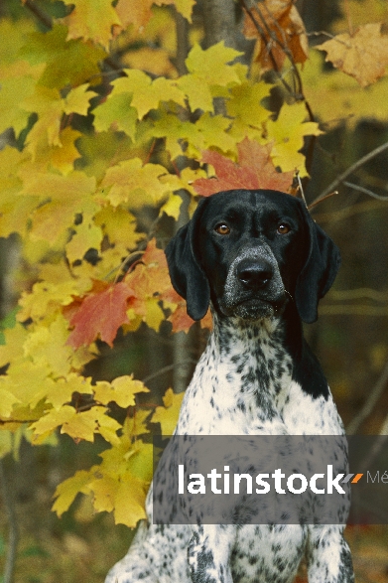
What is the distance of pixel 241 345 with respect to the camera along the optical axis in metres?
3.25

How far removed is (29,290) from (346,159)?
17.9 feet

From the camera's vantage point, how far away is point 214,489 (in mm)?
3076

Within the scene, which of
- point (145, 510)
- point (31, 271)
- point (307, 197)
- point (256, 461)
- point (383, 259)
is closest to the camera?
point (256, 461)

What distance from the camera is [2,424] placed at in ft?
12.2

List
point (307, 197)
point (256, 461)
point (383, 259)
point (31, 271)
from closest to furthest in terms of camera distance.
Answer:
point (256, 461), point (307, 197), point (31, 271), point (383, 259)

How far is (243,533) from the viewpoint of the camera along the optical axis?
3138 mm

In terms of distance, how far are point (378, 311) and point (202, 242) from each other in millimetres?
3496

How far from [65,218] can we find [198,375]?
876mm

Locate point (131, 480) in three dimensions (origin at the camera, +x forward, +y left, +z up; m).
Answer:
(3.66, 0.25, -0.76)

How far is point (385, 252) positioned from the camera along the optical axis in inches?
439

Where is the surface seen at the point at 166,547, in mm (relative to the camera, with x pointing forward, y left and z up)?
(3399, 105, -959)

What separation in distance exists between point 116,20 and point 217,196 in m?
0.88

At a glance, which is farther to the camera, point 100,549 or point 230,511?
point 100,549

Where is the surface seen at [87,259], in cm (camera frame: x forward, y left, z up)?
(454, 52, 15)

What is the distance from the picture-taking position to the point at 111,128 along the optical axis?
4315 millimetres

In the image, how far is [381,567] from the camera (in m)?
6.09

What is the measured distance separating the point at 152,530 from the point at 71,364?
0.73 m

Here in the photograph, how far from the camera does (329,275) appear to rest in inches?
131

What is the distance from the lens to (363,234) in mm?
10395

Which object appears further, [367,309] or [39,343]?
[367,309]

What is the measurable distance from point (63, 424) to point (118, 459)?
376 millimetres

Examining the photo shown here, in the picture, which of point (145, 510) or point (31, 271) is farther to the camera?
point (31, 271)
